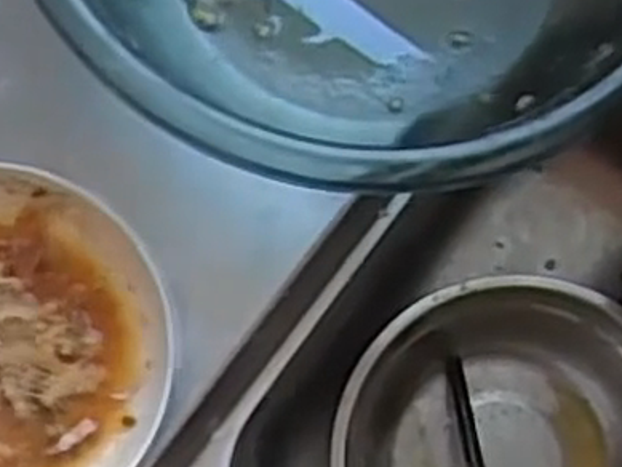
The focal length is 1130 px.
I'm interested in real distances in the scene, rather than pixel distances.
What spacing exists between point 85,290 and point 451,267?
306 mm

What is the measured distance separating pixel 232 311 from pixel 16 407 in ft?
0.366

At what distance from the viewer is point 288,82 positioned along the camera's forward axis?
571 mm

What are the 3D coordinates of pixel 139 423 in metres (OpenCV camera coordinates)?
(-0.079, 0.088, 0.522)

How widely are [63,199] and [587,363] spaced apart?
38.0cm

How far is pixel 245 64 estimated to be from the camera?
57.0 cm

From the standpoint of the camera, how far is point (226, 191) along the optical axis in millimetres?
572

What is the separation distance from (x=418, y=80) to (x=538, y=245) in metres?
0.255

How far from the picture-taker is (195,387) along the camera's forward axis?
55.4cm

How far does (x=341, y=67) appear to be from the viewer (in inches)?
22.52

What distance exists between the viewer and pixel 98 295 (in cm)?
54.6

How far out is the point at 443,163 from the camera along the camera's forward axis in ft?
1.480

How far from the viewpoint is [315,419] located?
741mm

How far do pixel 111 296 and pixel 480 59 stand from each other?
0.699ft

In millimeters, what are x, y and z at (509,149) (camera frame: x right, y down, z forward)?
(78, -33, 447)

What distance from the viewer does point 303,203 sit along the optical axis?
0.566m

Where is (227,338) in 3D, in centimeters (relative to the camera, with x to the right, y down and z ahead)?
(-4.1, 5.2, 55.7)

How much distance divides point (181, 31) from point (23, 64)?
0.269ft
